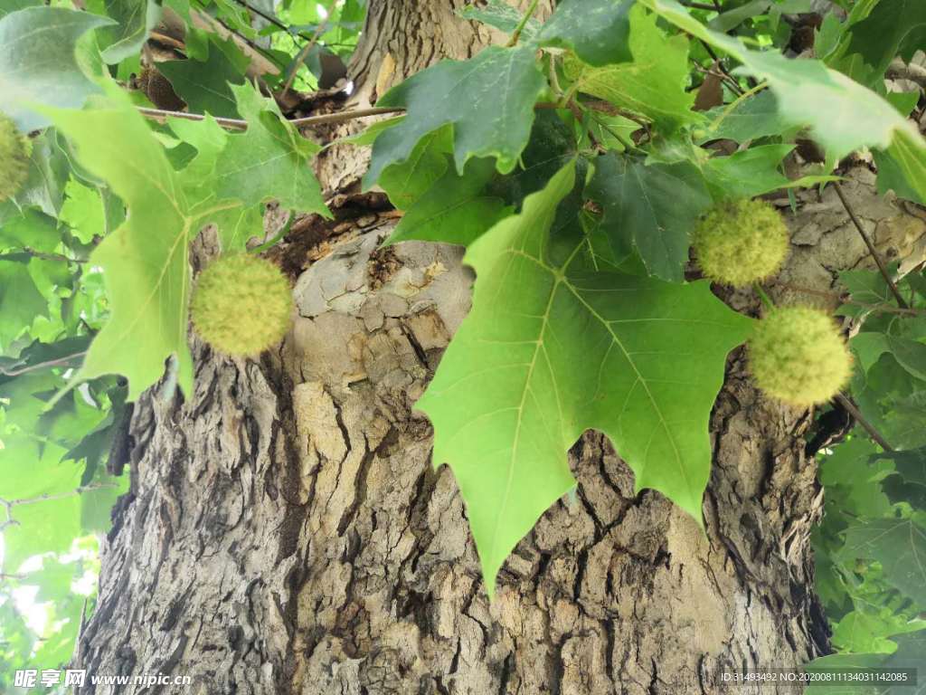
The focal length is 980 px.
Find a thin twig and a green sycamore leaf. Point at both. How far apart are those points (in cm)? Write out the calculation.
Thin twig: at (307, 120), depth ≈ 31.4 cm
Green sycamore leaf: at (549, 390), depth ≈ 28.9 cm
Difference in the image plane ≈ 11.3 cm
Depth difference = 31.4 - 28.9 = 2.5 cm
Distance = √(difference in the image plane² + depth difference²) = √(11.3² + 2.5²) = 11.6 cm
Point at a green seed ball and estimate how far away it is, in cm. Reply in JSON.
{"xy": [799, 356], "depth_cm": 27.8}
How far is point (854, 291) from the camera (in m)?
0.37
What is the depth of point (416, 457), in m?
0.36
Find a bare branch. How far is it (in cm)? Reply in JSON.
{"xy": [871, 247], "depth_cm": 36.2}
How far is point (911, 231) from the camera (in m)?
0.38
